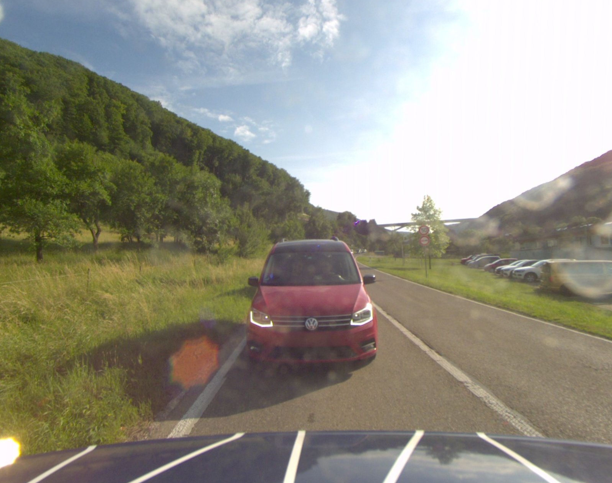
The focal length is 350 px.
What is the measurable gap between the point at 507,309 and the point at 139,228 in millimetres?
23643

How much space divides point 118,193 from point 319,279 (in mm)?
23431

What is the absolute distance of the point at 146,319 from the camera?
8.25 m

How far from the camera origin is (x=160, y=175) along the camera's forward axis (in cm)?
2851

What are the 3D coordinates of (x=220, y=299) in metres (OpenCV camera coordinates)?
(-2.91, 2.00, 11.74)

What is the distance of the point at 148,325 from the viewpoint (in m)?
7.80

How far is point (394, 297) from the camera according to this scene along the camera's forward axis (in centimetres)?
1235

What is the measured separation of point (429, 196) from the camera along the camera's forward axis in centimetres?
3775

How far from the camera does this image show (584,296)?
64.4ft

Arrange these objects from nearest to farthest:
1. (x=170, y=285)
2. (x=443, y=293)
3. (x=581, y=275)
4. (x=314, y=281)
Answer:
(x=314, y=281)
(x=443, y=293)
(x=170, y=285)
(x=581, y=275)

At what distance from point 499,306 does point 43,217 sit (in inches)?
777

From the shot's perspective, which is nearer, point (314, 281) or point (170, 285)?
point (314, 281)

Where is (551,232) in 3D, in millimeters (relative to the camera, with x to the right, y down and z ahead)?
(41802, -1451, 60255)

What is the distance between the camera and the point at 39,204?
17641mm

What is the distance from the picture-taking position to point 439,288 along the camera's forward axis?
1457 centimetres

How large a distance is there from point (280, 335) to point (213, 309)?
18.0 ft

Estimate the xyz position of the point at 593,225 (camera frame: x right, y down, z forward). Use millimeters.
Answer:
(38283, -2104, 47070)

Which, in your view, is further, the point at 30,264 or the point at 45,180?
the point at 45,180

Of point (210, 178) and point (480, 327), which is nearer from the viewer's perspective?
point (480, 327)

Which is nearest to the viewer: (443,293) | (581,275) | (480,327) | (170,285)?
(480,327)

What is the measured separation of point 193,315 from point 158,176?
22109mm

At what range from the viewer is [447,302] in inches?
428

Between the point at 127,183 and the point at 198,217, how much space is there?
5798 mm
